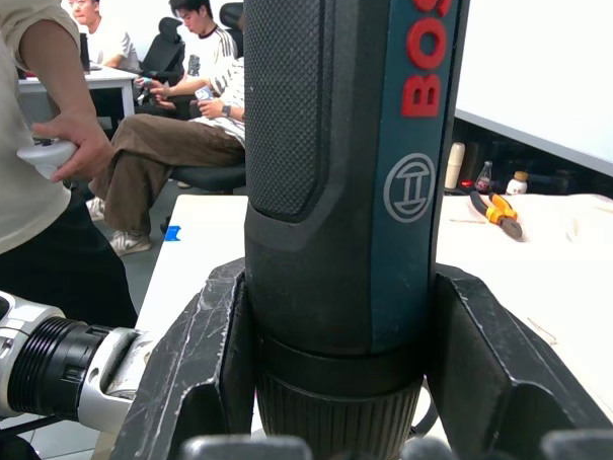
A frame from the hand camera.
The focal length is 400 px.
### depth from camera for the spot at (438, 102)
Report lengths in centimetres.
about 6.2 centimetres

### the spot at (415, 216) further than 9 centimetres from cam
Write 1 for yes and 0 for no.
0

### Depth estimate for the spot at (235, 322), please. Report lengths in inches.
about 2.6 inches

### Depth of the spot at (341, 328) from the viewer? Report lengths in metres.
about 0.069 metres

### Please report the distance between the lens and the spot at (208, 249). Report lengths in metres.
about 0.499 metres

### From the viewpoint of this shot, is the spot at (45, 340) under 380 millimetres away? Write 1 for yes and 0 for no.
1

